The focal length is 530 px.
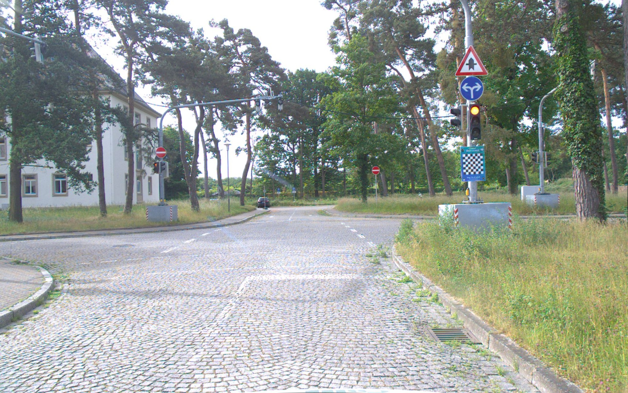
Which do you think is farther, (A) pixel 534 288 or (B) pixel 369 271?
(B) pixel 369 271

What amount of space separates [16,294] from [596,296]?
28.8 feet

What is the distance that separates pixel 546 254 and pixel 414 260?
2597mm

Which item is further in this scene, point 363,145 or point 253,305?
point 363,145

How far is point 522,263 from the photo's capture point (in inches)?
330

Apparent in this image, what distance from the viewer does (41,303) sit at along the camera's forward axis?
28.1 feet

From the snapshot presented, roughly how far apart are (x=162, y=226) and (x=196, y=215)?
21.2ft

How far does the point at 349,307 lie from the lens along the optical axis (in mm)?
7285

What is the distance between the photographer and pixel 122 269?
12.4 meters

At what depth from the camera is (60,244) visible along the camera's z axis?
1966 cm

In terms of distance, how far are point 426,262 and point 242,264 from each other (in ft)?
13.8

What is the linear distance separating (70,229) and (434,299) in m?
22.9

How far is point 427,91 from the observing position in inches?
1624

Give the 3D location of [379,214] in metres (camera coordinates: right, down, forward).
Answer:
(4.31, 1.41, 37.78)

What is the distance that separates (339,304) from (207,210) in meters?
30.6

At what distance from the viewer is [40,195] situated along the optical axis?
52718 mm

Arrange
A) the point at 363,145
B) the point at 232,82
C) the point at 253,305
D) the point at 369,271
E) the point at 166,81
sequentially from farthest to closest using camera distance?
1. the point at 363,145
2. the point at 232,82
3. the point at 166,81
4. the point at 369,271
5. the point at 253,305

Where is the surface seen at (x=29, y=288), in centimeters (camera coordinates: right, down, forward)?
(-541, 168, 986)

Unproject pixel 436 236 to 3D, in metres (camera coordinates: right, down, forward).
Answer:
(2.33, 0.82, 10.48)

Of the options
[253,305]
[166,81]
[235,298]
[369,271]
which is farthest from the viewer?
[166,81]

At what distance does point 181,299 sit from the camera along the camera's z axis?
805 cm

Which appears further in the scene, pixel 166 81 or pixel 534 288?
pixel 166 81

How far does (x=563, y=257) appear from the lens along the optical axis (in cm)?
884
